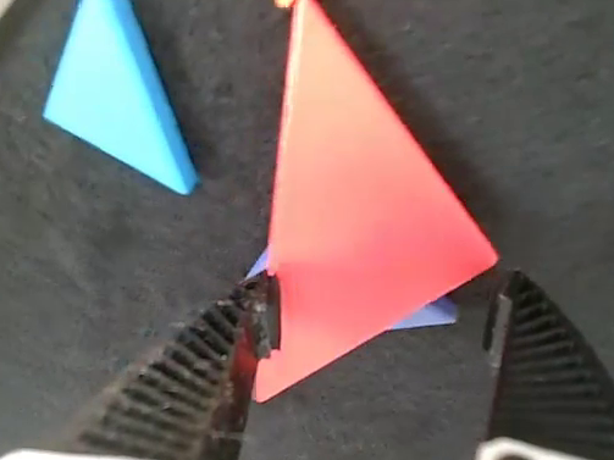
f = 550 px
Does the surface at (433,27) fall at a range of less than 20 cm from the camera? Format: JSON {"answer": true}
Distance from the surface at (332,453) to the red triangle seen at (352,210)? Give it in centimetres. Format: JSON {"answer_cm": 10.3}
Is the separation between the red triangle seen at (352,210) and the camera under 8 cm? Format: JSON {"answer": false}
